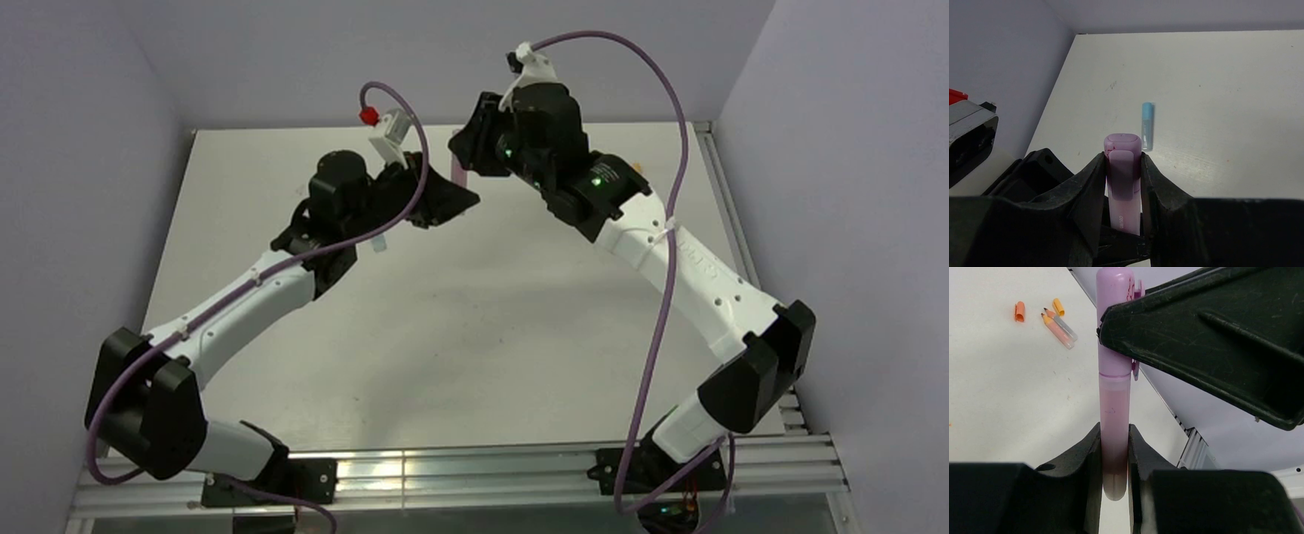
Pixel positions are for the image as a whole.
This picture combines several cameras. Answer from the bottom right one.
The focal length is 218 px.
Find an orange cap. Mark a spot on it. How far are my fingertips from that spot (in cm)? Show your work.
Where the fingertips would meet: pixel (1116, 427), depth ≈ 14.9 cm
Orange cap: pixel (1019, 312), depth ≈ 45.6 cm
Forward = object depth − fingertip depth = 45.6 − 14.9 = 30.7 cm
Right of the fingertips ≈ -21.9 cm
Down from the fingertips ≈ -20.8 cm
Straight-line distance = √(forward² + right² + down²) = √(30.7² + (-21.9)² + (-20.8)²) = 43.1 cm
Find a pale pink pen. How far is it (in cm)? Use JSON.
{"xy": [1113, 400], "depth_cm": 10.2}
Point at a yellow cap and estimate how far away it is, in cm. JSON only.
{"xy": [1059, 306], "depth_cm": 54.4}
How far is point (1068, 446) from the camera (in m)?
0.430
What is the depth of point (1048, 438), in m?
0.409
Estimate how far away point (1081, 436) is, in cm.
45.8
